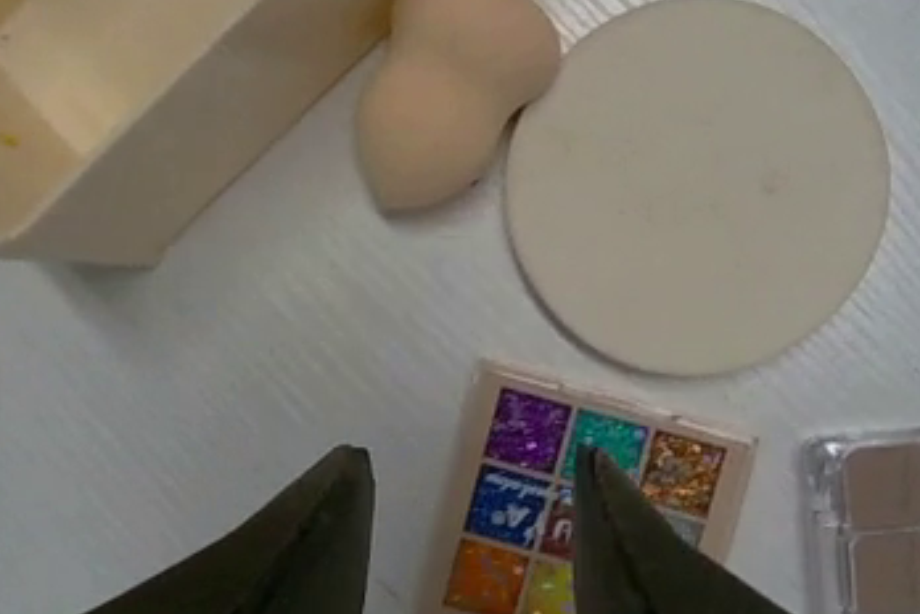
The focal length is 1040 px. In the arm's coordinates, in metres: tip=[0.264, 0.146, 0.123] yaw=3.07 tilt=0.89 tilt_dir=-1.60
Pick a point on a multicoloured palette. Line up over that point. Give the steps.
Multicoloured palette: at (498, 591)
Spot straight below the gripper: (512, 426)
Gap right in the picture ≈ -0.003 m
Gap up in the picture ≈ -0.041 m
Picture right, in the arm's axes = (cos(yaw), sin(yaw)) = (cos(3.07), sin(3.07)) = (-0.997, 0.072)
Picture up, in the arm's axes = (-sin(yaw), cos(yaw)) = (-0.072, -0.997)
Move = gap right × picture right + gap up × picture up = -0.003 × (-0.997, 0.072) + (-0.041) × (-0.072, -0.997) = (0.006, 0.041) m
Target = tip + move = (0.264, 0.146) + (0.006, 0.041) = (0.270, 0.187) m
Distance to move = √(0.006² + 0.041²) = 0.041 m
Already lined up (within 0.02 m)? 0.041 ≥ 0.02, so no
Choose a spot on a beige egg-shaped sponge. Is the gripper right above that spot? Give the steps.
Beige egg-shaped sponge: at (474, 48)
Spot straight below the gripper: (512, 426)
Gap right in the picture ≈ -0.007 m
Gap up in the picture ≈ 0.082 m
Picture right, in the arm's axes = (cos(yaw), sin(yaw)) = (cos(3.07), sin(3.07)) = (-0.997, 0.072)
Picture up, in the arm's axes = (-sin(yaw), cos(yaw)) = (-0.072, -0.997)
Move = gap right × picture right + gap up × picture up = -0.007 × (-0.997, 0.072) + 0.082 × (-0.072, -0.997) = (0.001, -0.082) m
Target = tip + move = (0.264, 0.146) + (0.001, -0.082) = (0.265, 0.064) m
Distance to move = √(0.001² + (-0.082)²) = 0.082 m
Lined up (within 0.02 m)? 0.082 ≥ 0.02, so no
